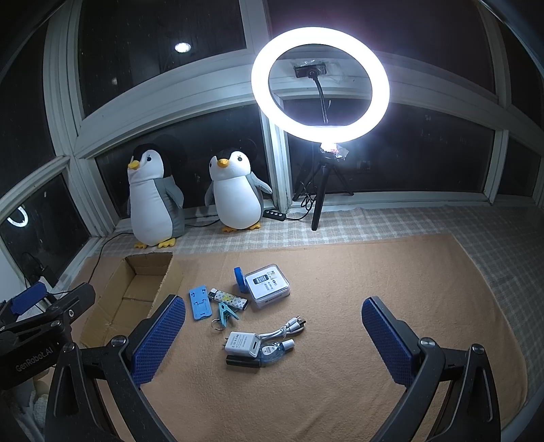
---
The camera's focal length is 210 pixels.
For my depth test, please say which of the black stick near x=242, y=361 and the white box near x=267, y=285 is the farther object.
white box
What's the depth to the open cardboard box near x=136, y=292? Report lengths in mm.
411
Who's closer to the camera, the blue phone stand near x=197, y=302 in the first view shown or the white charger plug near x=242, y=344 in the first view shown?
white charger plug
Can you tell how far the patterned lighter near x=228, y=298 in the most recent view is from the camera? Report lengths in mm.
377
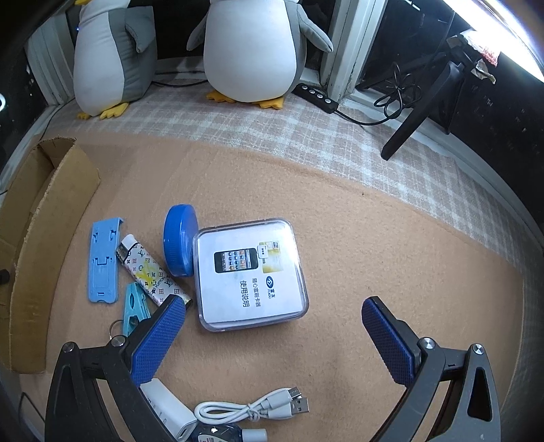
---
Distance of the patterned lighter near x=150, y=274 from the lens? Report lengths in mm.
138
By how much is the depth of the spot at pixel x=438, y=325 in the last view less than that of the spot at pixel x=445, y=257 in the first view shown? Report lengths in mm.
231
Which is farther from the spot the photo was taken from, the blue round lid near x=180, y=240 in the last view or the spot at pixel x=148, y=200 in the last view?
spot at pixel x=148, y=200 in the last view
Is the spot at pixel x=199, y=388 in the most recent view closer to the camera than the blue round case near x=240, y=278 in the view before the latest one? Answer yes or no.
Yes
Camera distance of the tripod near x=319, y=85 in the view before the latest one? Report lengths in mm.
334
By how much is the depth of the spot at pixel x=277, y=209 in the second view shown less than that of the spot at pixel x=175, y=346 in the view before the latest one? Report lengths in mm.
133
